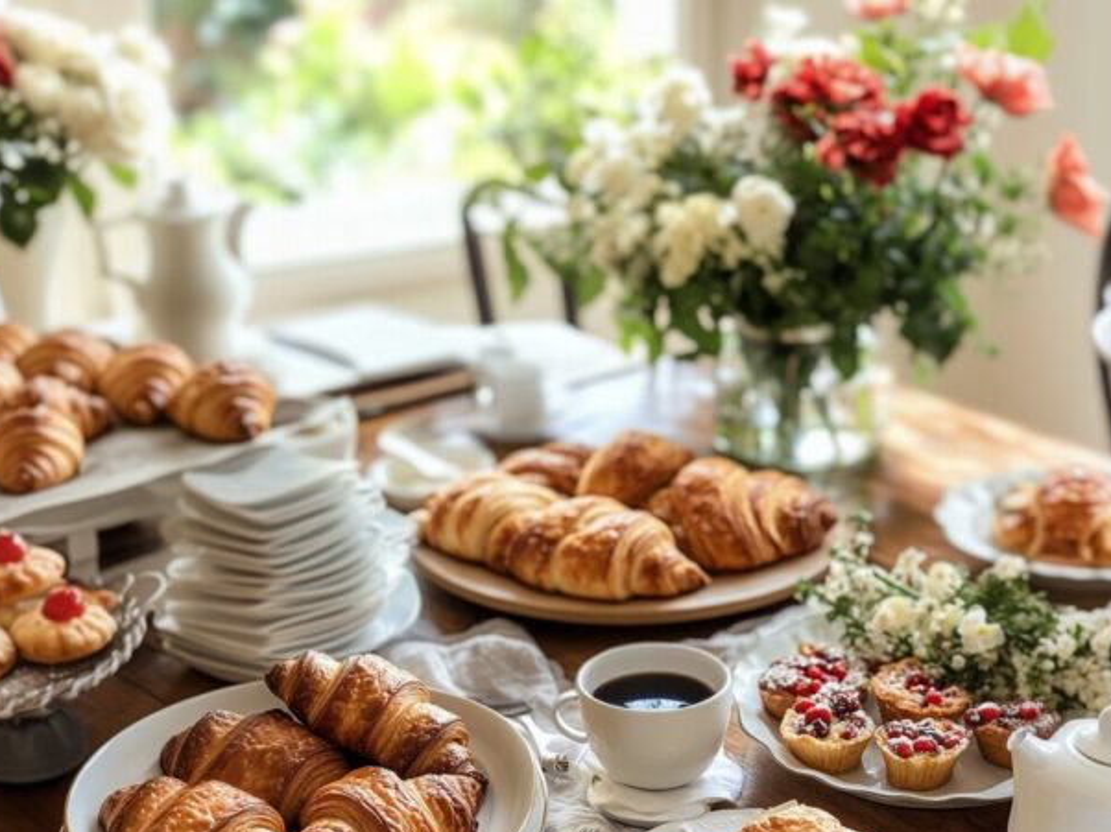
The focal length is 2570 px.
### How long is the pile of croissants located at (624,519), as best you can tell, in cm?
32 cm.

